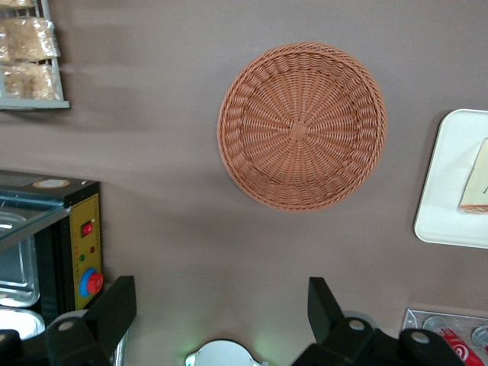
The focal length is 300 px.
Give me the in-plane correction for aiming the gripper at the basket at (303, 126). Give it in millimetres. right 121 / up 98
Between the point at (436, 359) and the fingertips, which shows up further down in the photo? the point at (436, 359)
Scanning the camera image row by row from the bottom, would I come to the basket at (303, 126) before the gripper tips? no
